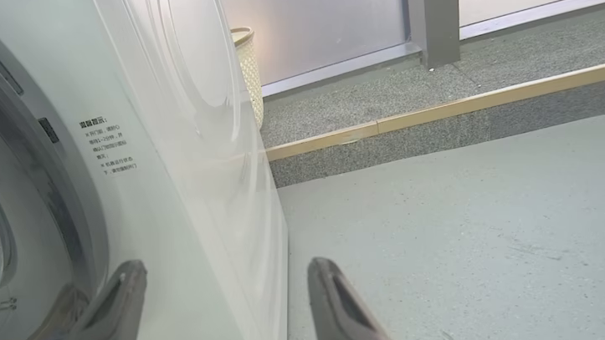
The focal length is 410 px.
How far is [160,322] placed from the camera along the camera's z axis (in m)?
0.384

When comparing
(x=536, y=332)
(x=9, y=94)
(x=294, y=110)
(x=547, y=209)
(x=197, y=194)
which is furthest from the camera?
(x=294, y=110)

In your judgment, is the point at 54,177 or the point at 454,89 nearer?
the point at 54,177

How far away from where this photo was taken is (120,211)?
31.5cm

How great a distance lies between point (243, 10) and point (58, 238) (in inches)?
38.67

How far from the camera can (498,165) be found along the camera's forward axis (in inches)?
35.10

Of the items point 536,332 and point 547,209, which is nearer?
point 536,332

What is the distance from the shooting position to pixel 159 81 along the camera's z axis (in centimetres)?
31.9

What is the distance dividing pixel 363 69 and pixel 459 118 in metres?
0.309

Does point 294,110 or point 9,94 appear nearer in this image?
point 9,94

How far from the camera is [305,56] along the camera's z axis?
47.29 inches

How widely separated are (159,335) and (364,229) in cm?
49.4

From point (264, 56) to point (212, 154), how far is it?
2.700ft

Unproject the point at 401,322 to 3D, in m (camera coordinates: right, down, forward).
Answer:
(0.144, 0.226, 0.622)

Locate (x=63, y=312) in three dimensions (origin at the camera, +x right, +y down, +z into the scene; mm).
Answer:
(-202, 120, 312)

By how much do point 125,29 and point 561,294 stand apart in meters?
0.643

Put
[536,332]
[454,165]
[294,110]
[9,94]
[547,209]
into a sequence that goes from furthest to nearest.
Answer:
[294,110], [454,165], [547,209], [536,332], [9,94]

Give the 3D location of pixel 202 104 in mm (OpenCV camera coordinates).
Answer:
(-103, -68, 420)

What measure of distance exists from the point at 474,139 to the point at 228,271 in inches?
28.80

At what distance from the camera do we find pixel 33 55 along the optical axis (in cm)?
25.5

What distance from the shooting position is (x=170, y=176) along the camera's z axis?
1.001 ft

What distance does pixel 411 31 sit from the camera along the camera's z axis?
1.186 meters

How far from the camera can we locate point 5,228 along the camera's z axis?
0.290 m
